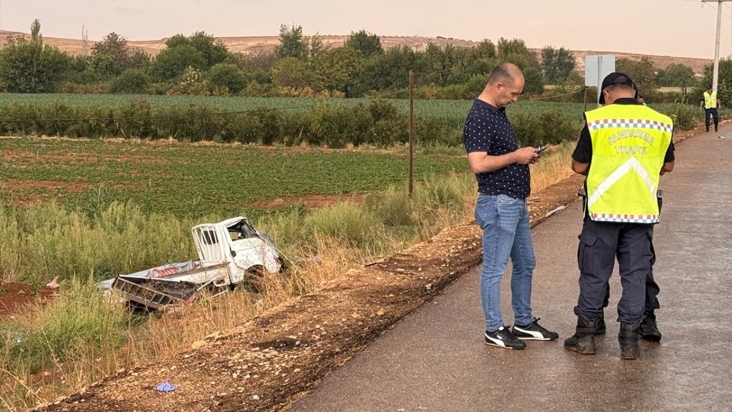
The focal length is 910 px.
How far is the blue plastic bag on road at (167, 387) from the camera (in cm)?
552.3
